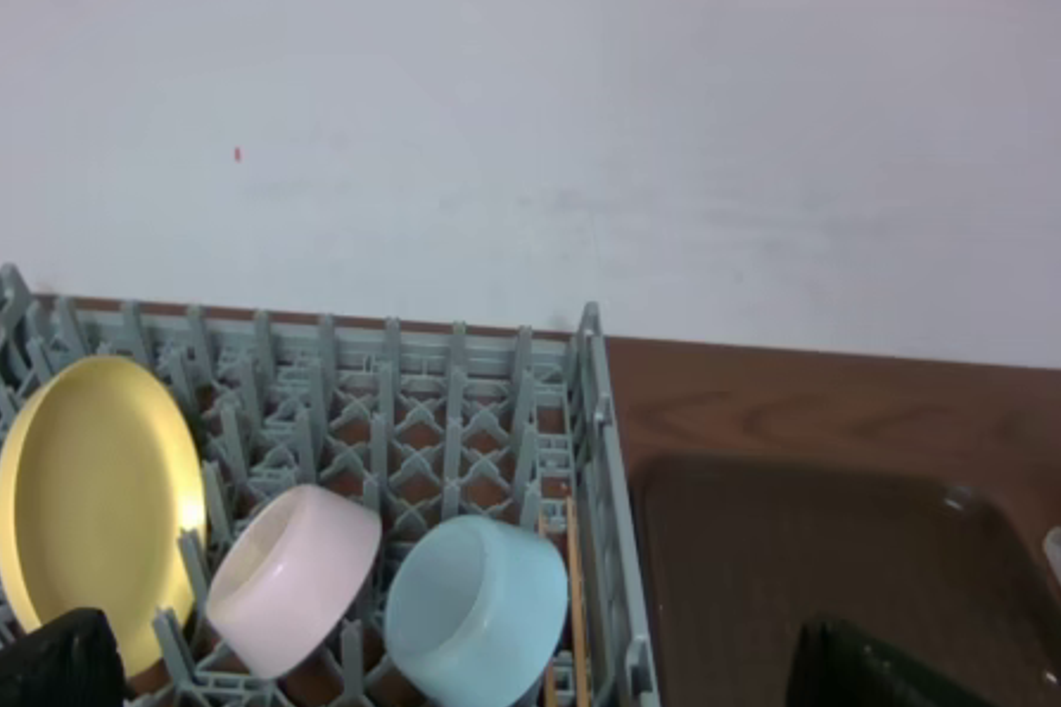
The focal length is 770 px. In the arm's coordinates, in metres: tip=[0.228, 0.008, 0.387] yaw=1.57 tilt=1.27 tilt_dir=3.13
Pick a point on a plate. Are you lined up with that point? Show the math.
Plate: at (98, 501)
Where the gripper would land, going straight down: below the image
Offset right in the image ~ -0.189 m
Offset up in the image ~ 0.238 m
Image right, in the arm's axes = (cos(yaw), sin(yaw)) = (cos(1.57), sin(1.57)) = (0.001, 1.000)
Image up, in the arm's axes = (-sin(yaw), cos(yaw)) = (-1.000, 0.001)
Move = offset right * image right + offset up * image up = -0.189 * (0.001, 1.000) + 0.238 * (-1.000, 0.001) = (-0.238, -0.189) m
Goal = tip + move = (0.228, 0.008) + (-0.238, -0.189) = (-0.010, -0.181) m
Distance to move = sqrt((-0.238)**2 + (-0.189)**2) = 0.304 m
Lined up (within 0.02 m)? 0.304 >= 0.02, so no
